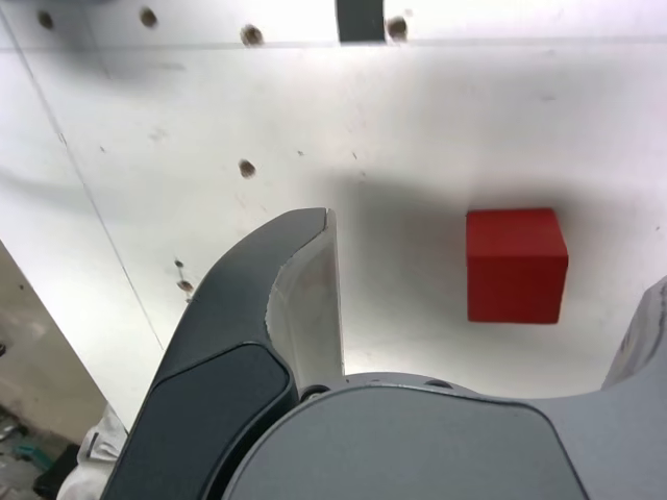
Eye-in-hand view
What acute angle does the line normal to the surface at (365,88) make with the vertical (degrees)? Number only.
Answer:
0
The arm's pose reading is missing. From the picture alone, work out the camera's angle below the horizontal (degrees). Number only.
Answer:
51
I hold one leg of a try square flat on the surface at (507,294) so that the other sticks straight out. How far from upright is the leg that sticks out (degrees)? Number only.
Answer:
5
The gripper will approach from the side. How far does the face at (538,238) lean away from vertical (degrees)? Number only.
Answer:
4
